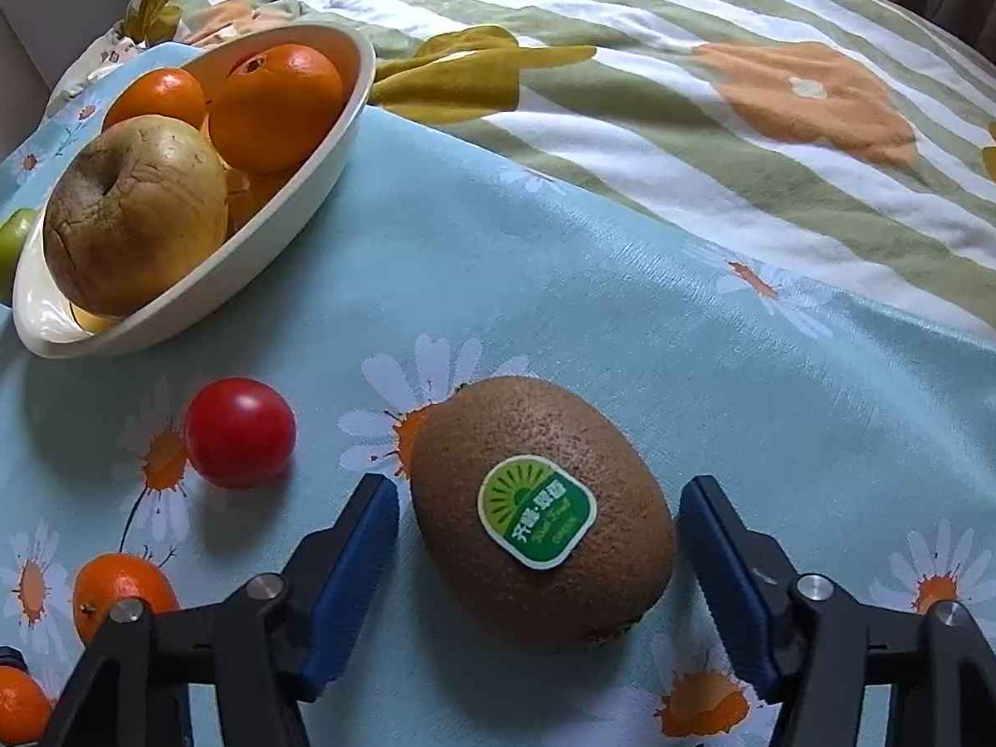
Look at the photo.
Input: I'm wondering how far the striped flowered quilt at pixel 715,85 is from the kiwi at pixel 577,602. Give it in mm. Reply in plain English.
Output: About 534 mm.
